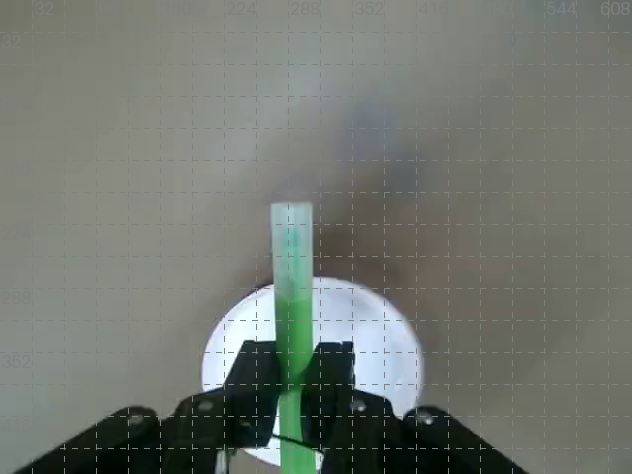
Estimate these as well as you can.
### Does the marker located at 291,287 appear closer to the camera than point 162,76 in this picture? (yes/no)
Yes.

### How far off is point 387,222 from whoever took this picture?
31.0 cm.

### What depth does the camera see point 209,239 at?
31.0 cm.

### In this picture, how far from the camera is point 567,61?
28.5 cm.

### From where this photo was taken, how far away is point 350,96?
28.8 cm.

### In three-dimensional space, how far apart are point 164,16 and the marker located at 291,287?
25.3 cm.

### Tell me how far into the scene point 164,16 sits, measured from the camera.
27.3 cm.

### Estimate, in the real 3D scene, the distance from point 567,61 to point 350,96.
16.6 cm.

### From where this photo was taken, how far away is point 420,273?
32.0 cm.

